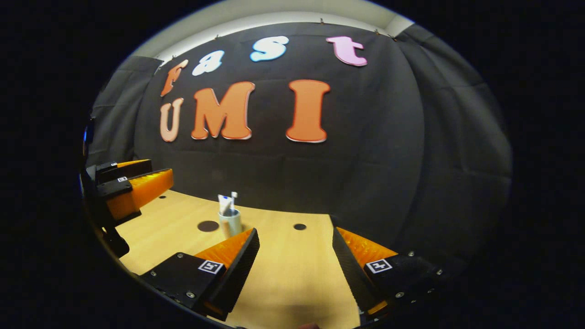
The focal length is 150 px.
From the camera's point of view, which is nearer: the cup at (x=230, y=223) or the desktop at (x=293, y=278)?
The desktop
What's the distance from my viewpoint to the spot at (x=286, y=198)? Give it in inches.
27.3 inches
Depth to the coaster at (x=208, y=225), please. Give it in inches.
20.0 inches
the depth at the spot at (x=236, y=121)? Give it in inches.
24.4 inches
